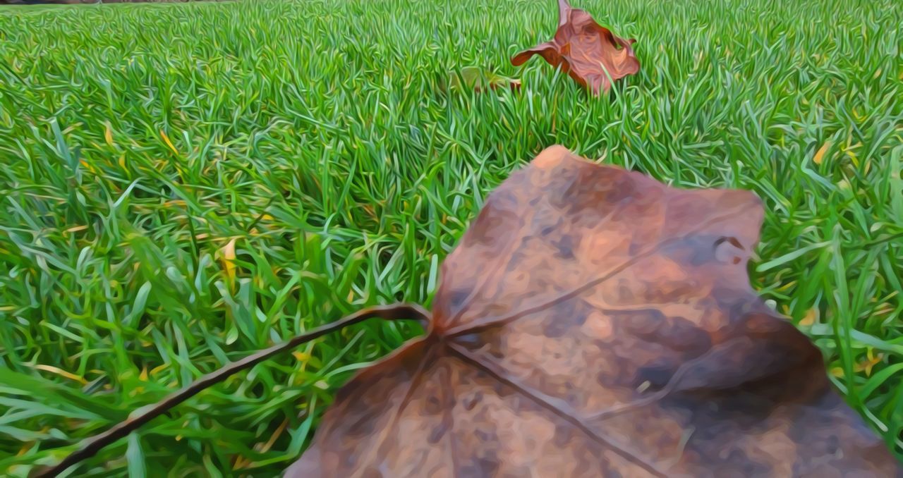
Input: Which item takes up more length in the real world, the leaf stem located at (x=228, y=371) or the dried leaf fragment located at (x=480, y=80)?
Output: leaf stem
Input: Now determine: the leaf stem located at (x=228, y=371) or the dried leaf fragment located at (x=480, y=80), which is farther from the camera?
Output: dried leaf fragment
